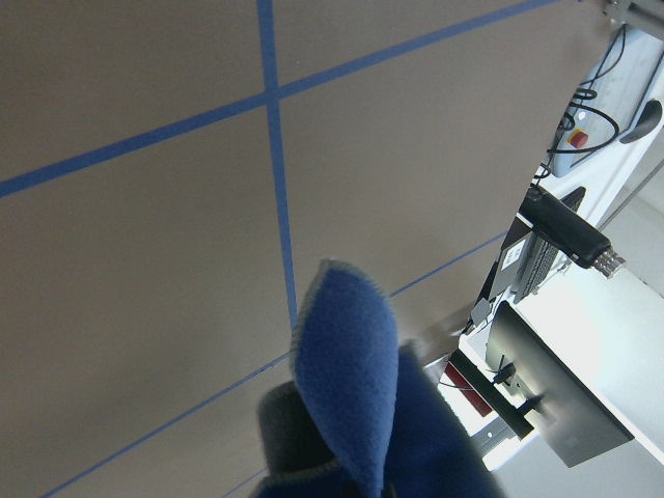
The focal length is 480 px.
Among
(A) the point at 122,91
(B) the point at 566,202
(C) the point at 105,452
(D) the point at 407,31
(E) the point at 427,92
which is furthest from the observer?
(B) the point at 566,202

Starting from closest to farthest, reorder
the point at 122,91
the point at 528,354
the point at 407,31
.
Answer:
the point at 122,91 < the point at 407,31 < the point at 528,354

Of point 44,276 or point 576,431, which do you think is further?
point 576,431

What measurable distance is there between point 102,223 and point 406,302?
1.686 feet

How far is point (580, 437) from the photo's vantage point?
97.7cm

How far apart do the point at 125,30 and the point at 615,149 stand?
44.76 inches

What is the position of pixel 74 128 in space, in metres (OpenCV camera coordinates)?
(-0.148, -0.071, 0.277)

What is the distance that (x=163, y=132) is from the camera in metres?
0.311

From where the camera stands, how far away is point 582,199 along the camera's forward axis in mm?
1220

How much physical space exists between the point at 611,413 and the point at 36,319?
0.880 meters

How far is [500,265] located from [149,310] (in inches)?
30.85

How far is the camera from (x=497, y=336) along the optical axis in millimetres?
1077

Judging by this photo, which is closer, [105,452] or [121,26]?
[121,26]

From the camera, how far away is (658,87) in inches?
38.98

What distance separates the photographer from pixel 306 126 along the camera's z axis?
0.379 metres

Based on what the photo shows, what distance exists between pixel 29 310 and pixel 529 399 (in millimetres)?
1051

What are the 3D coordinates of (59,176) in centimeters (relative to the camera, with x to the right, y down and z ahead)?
(-16.5, -4.5, 29.2)

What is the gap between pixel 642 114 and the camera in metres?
1.016

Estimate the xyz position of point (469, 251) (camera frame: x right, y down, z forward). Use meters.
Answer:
(0.215, 0.000, 0.757)

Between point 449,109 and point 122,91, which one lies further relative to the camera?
point 449,109

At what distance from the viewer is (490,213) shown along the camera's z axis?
2.296 ft

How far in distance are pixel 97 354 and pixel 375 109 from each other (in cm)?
32.3

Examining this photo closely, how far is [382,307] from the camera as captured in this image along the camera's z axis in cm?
18.3
